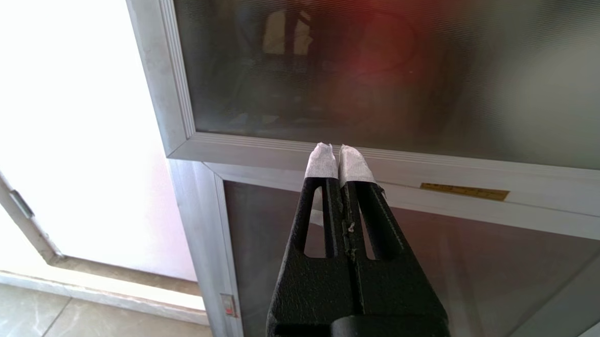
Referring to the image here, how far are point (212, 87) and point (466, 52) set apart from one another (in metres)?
0.268

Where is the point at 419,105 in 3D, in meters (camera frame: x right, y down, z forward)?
(0.125, -0.065, 0.339)

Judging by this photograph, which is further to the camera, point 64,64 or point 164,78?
point 64,64

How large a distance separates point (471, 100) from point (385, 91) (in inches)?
3.34

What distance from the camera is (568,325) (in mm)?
487

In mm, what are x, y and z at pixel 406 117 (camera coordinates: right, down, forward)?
(115, -55, 351)

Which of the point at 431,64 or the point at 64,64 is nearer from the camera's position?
the point at 431,64

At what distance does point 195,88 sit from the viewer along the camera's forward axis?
0.387 meters

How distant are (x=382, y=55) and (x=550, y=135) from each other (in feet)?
0.640

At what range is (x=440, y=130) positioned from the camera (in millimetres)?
352

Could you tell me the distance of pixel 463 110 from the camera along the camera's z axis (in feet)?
1.086

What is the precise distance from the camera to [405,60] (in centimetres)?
31.2

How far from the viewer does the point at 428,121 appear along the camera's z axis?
34.8cm

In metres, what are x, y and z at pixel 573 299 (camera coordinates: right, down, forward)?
(0.381, 0.184, 0.441)

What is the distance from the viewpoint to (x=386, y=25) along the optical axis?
29.6 centimetres

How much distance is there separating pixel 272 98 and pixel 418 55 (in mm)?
159

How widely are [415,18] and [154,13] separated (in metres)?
0.246

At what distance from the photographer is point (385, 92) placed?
0.338 m

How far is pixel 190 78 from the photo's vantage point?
378 mm

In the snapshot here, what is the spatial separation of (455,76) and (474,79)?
0.060ft
